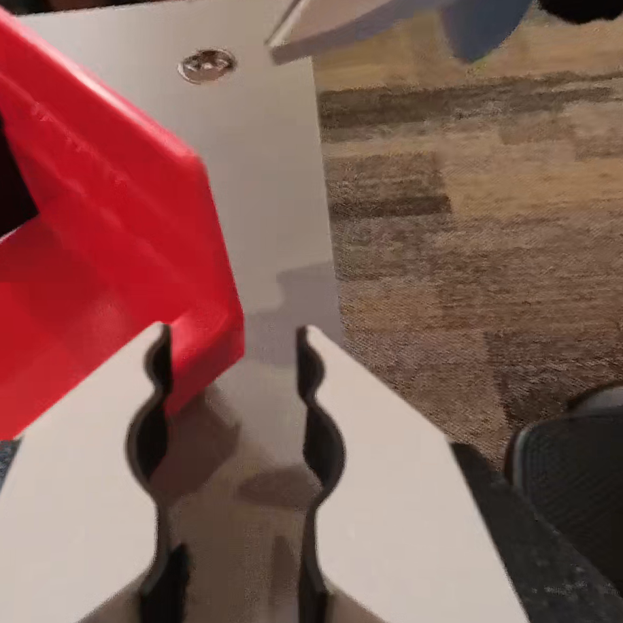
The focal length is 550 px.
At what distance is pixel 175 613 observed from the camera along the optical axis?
172 millimetres

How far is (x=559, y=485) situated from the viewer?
0.228 metres

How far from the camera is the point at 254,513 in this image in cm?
19.4

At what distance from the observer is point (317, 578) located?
7.0 cm

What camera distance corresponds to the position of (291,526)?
192mm

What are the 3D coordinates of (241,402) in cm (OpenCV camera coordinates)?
(-2.9, 3.8, 22.1)

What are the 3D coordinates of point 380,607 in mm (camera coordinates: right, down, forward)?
(8, 37, 65)

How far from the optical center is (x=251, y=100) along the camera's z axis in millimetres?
334

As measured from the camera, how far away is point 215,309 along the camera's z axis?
183mm

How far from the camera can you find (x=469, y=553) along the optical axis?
2.93 inches

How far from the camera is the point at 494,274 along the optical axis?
3.888 feet
